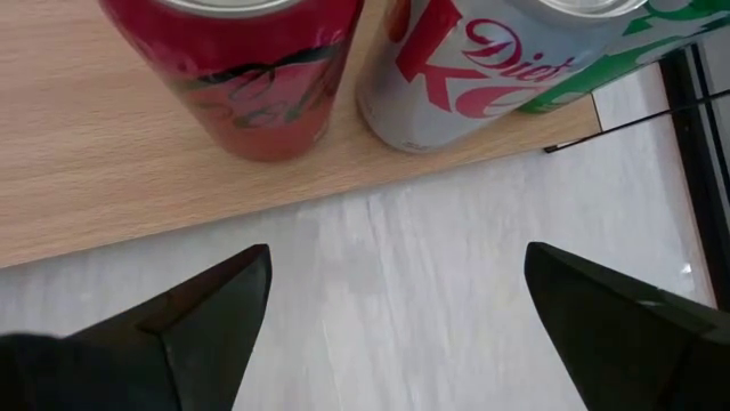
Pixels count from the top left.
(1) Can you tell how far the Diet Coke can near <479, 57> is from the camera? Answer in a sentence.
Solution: In this image, the depth of the Diet Coke can near <479, 57> is roughly 101 mm.
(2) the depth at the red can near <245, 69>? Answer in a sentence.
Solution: Seen from the camera, the red can near <245, 69> lies at a depth of 85 mm.
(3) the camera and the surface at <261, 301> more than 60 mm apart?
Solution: yes
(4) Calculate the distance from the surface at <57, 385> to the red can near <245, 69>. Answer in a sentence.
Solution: A straight line from the surface at <57, 385> to the red can near <245, 69> would be 68 mm long.
